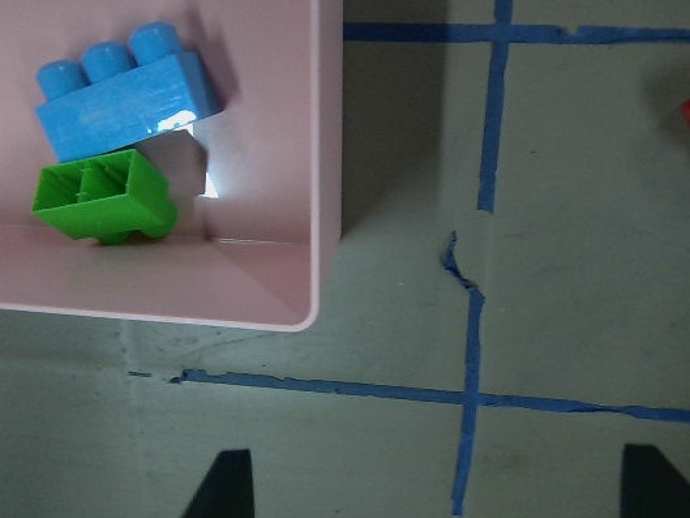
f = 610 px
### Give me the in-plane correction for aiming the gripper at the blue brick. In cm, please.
Left: 15.9 cm; up: 11.5 cm

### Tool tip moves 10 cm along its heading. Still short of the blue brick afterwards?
Yes

